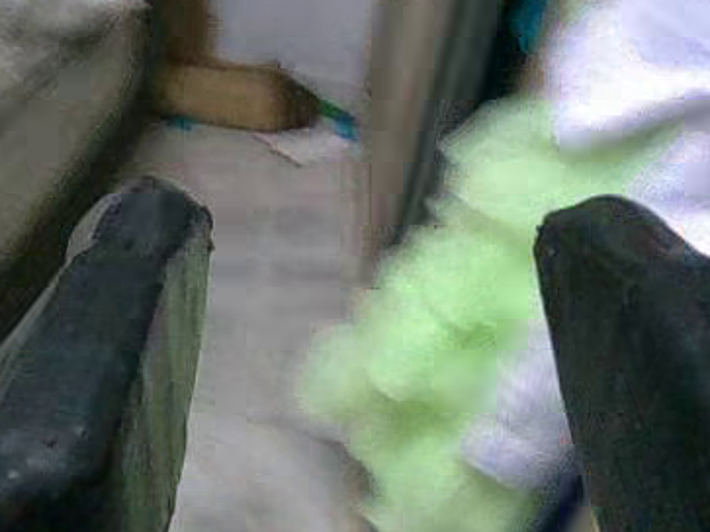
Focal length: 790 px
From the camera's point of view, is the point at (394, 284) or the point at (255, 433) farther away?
point at (255, 433)
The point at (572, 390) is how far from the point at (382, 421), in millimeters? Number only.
659
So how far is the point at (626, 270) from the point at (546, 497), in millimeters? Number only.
577
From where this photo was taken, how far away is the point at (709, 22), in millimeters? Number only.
523
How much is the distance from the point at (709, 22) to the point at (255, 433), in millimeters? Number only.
749
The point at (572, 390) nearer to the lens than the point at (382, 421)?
yes
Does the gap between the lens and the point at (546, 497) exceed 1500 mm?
no
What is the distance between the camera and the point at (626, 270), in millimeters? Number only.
81
